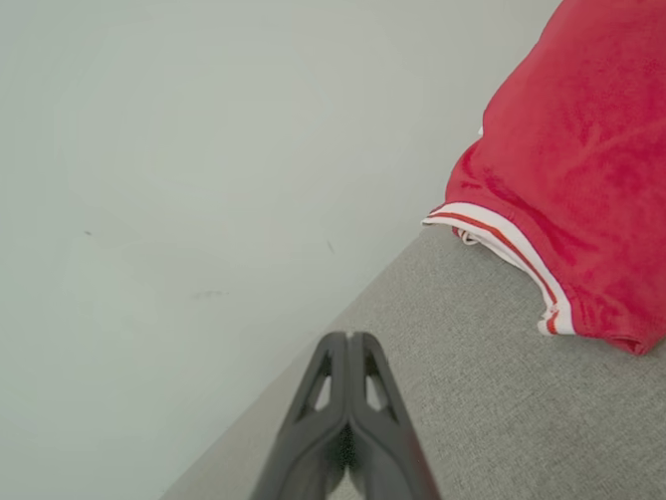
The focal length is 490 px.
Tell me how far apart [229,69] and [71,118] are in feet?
0.425

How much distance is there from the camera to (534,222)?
198mm

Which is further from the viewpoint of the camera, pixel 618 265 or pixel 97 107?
pixel 97 107

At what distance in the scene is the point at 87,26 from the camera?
0.395 metres

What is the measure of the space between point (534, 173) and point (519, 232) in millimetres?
25

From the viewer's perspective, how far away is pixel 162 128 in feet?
1.336

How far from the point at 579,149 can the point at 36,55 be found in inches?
15.67

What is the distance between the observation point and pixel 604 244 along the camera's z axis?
0.570ft

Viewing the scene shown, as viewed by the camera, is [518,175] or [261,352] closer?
[518,175]

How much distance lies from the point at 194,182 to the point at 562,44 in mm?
299

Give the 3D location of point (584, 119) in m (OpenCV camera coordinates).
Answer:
(0.100, -0.052, 0.194)

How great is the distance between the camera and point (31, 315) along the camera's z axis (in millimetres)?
425

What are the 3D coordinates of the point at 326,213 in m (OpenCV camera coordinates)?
(-0.006, -0.031, 0.441)

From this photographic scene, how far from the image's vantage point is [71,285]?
16.64 inches

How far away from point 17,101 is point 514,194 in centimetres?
38.0

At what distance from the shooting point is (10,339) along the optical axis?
0.427 metres

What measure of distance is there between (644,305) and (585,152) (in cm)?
6.3

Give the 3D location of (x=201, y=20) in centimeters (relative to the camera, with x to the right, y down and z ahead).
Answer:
(-10.5, -18.5, 40.9)

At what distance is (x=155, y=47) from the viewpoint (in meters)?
0.405

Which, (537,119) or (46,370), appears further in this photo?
(46,370)

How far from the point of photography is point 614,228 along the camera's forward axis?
17.4cm
